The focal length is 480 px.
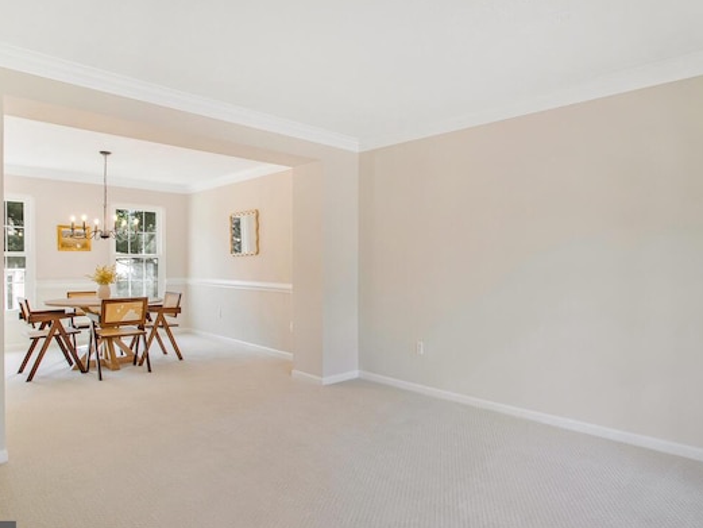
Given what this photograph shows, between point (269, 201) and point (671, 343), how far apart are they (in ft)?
15.2

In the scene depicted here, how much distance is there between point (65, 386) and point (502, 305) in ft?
13.2

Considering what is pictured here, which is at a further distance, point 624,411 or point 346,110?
point 346,110

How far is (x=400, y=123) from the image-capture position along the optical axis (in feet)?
13.9

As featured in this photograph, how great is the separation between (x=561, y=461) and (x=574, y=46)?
240 centimetres

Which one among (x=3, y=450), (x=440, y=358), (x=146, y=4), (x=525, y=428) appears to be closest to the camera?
(x=146, y=4)

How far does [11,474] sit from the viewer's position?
8.73 ft

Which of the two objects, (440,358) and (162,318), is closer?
(440,358)

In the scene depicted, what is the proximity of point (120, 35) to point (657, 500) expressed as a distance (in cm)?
366

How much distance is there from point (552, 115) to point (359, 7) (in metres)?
1.84

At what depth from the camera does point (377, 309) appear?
15.6 ft

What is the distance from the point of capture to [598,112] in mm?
3260

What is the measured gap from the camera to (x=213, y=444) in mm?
3116

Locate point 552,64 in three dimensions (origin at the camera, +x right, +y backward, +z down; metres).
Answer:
(1.24, -2.97, -1.23)

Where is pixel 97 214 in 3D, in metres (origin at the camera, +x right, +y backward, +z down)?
(-3.66, -6.99, -0.72)

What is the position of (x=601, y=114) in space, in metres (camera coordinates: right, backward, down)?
(1.68, -3.25, -1.01)

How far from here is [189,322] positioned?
786 centimetres

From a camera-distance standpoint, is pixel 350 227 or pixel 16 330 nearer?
pixel 350 227

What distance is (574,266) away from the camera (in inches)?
133

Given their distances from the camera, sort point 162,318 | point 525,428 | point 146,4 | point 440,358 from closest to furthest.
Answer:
point 146,4 < point 525,428 < point 440,358 < point 162,318

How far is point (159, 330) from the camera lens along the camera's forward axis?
762 cm

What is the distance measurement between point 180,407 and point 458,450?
2.22 metres

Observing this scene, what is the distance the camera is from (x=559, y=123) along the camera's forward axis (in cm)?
345
